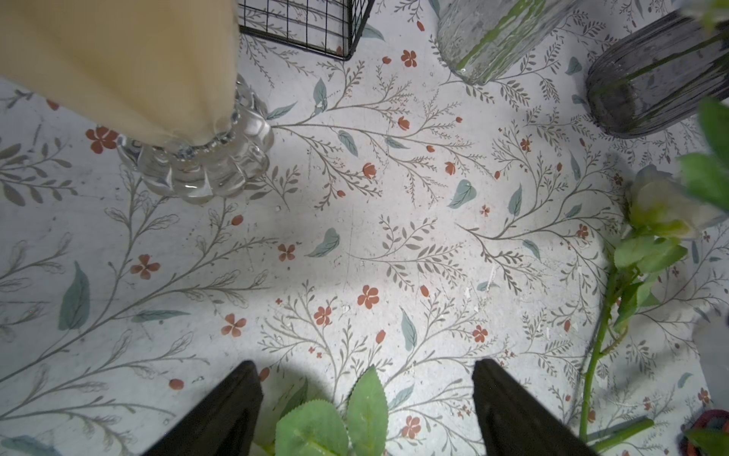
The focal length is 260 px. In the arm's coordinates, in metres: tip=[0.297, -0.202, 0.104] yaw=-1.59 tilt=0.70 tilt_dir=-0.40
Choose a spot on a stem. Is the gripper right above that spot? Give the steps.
Stem: at (644, 423)
Spot straight below the gripper: (325, 326)
Gap right in the picture ≈ 0.315 m
Gap up in the picture ≈ -0.101 m
Picture right, in the arm's axes = (cos(yaw), sin(yaw)) = (cos(-1.59), sin(-1.59)) = (-0.019, -1.000)
Picture up, in the arm's axes = (-sin(yaw), cos(yaw)) = (1.000, -0.019)
Move = gap right × picture right + gap up × picture up = 0.315 × (-0.019, -1.000) + (-0.101) × (1.000, -0.019) = (-0.107, -0.313) m
New position = tip + move = (0.297, -0.202) + (-0.107, -0.313) = (0.190, -0.515) m
Distance to move = √((-0.107)² + (-0.313)²) = 0.331 m
Lined up (within 0.02 m)? 0.331 ≥ 0.02, so no
